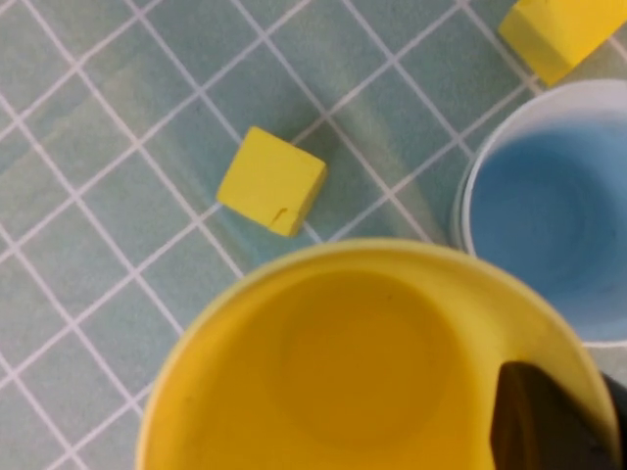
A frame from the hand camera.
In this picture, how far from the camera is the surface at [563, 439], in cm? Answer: Around 8.5 centimetres.
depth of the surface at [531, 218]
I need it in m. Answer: Around 0.264 metres.
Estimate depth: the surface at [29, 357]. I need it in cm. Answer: Around 28.9 centimetres.
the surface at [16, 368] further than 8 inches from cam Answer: Yep.
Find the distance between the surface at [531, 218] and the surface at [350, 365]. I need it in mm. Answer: Around 131 millimetres.
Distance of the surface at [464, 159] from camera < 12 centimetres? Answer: Nope.
